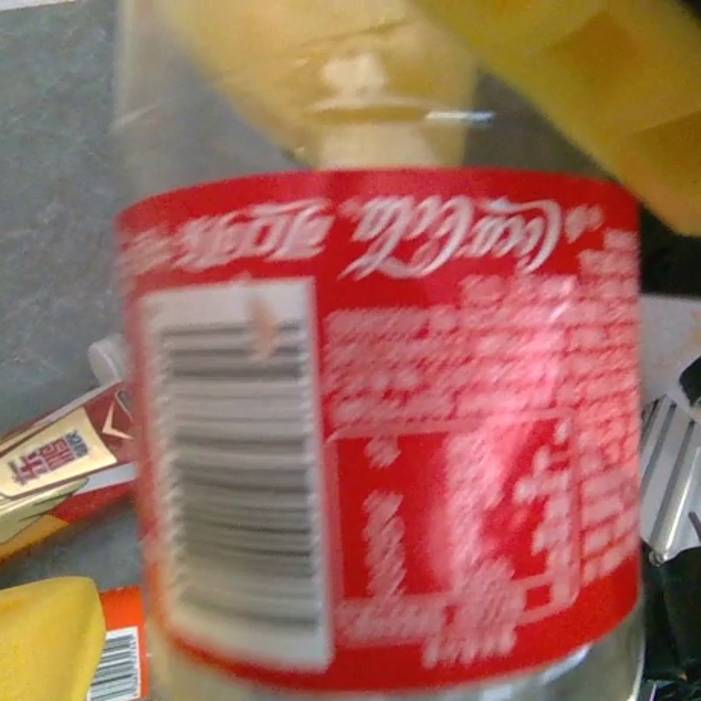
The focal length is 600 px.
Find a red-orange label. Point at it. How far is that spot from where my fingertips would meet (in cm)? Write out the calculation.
Where the fingertips would meet: at (392, 590), depth ~ 9.4 cm
Red-orange label: at (387, 359), depth ~ 4.8 cm
Forward = object depth - fingertip depth = 4.8 - 9.4 = -4.6 cm
Right of the fingertips ~ -0.1 cm
Down from the fingertips ~ -3.5 cm
Total distance = sqrt(forward**2 + right**2 + down**2) = sqrt((-4.6)**2 + (-0.1)**2 + (-3.5)**2) = 5.8 cm
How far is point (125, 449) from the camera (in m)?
0.336
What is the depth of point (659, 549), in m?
0.572
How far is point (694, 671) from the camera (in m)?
0.447
